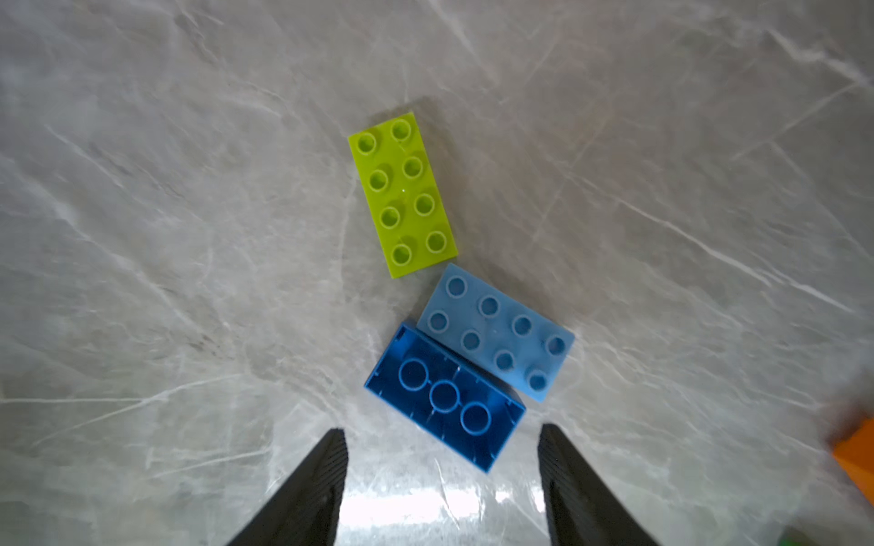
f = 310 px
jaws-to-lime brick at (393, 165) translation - 2 cm to the left, 7 cm up, 8 cm forward
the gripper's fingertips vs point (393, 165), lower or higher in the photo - lower
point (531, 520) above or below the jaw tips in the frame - below
